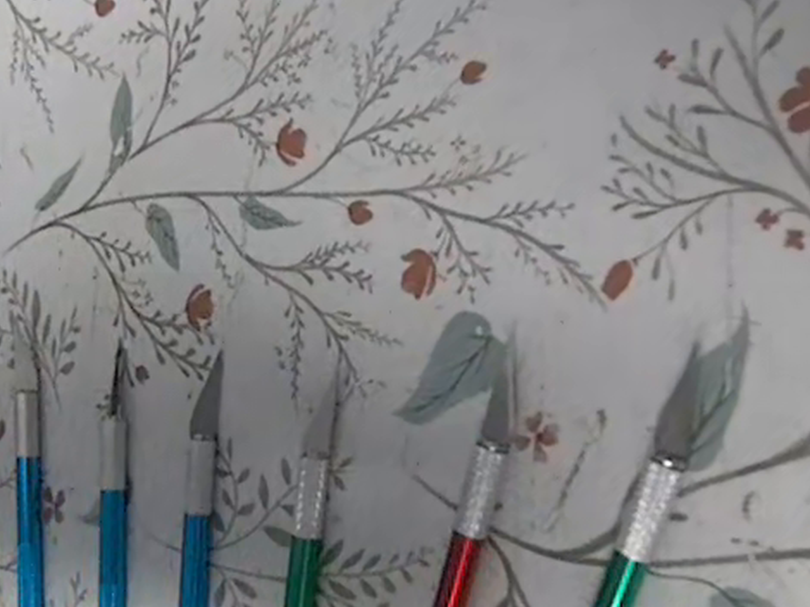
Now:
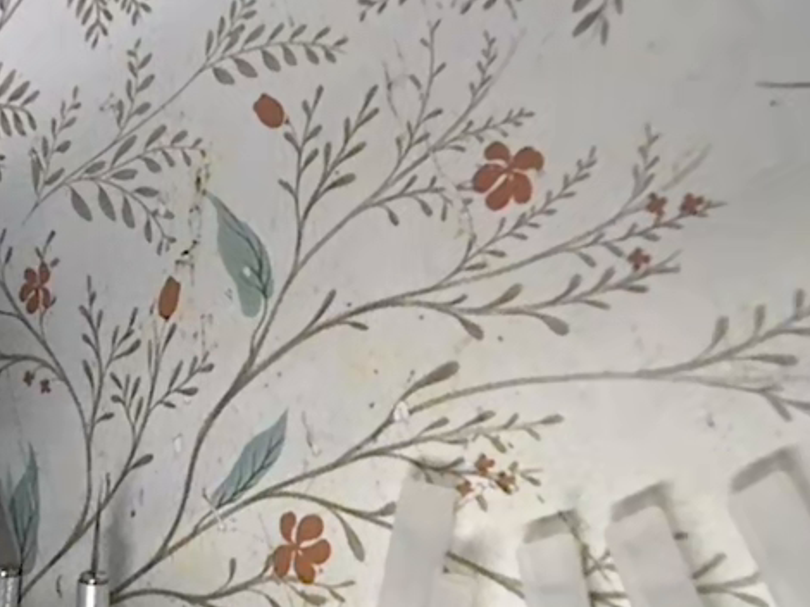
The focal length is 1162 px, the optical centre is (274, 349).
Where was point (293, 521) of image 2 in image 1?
out of view
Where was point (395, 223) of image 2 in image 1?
out of view
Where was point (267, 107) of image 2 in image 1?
out of view
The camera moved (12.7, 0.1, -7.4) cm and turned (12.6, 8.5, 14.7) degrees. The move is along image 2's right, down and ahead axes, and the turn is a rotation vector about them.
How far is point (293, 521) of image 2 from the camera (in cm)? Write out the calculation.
In image 1: out of view, so can't triangulate
Depth by eye ≈ 26.7 cm
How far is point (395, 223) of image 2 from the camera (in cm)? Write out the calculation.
In image 1: out of view, so can't triangulate
Depth by eye ≈ 25.6 cm
